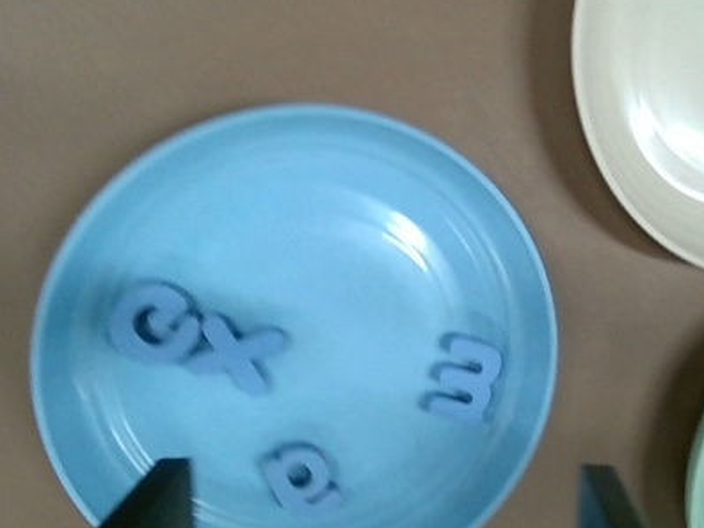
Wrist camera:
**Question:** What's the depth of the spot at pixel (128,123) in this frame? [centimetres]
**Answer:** 26.9 cm

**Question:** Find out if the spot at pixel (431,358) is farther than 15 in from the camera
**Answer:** no

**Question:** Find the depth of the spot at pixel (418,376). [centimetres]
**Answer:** 29.5 cm

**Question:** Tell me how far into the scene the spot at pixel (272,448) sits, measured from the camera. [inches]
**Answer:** 11.6 in

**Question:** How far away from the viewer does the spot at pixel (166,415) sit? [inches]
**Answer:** 11.2 in

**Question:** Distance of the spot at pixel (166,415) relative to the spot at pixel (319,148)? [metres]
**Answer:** 0.122 m

